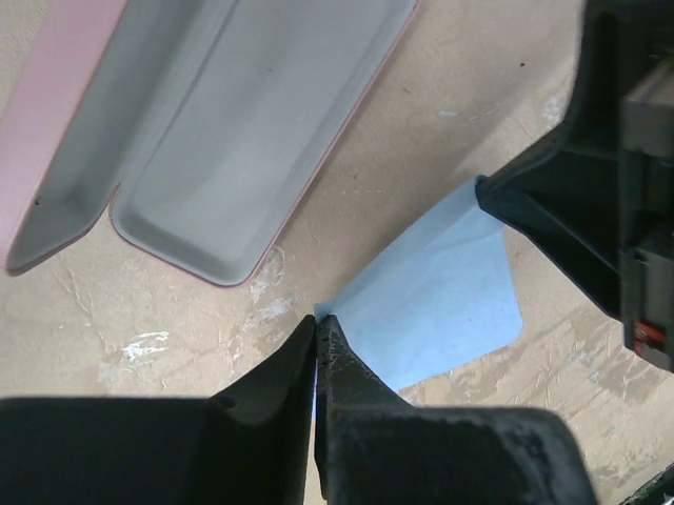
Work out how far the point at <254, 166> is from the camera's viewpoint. About 7.5 inches
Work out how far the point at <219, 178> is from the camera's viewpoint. About 7.5 inches
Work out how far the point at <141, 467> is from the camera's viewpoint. About 1.2 inches
